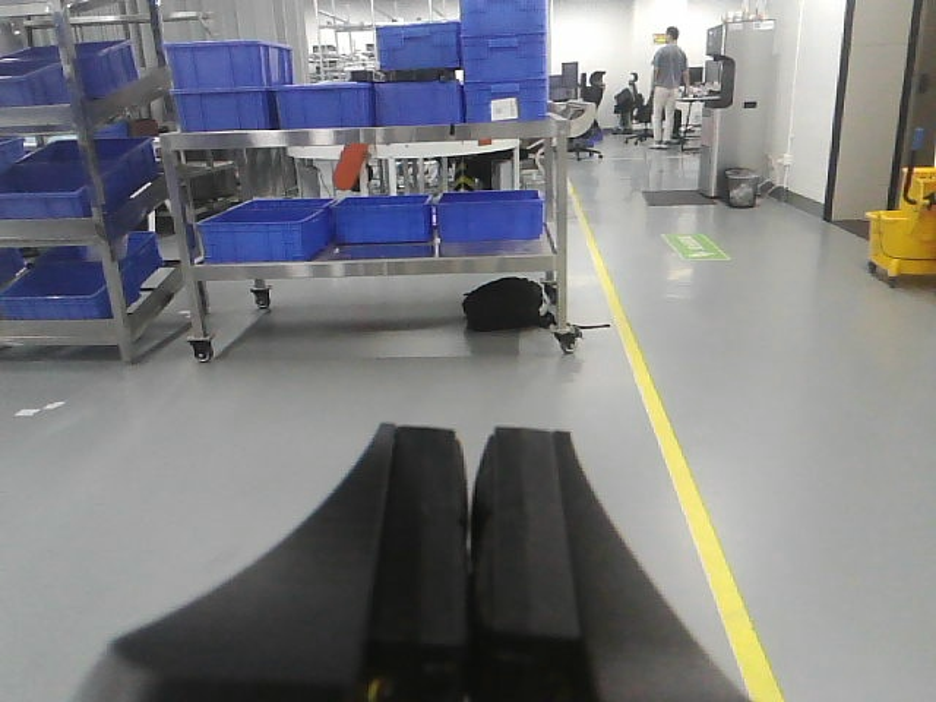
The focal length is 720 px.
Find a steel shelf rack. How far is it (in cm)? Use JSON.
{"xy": [512, 256], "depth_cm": 263.6}
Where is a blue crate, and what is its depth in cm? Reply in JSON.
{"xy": [202, 65], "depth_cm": 249.1}
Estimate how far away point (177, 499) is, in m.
1.826
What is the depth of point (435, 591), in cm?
7.7
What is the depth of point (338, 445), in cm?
206.1
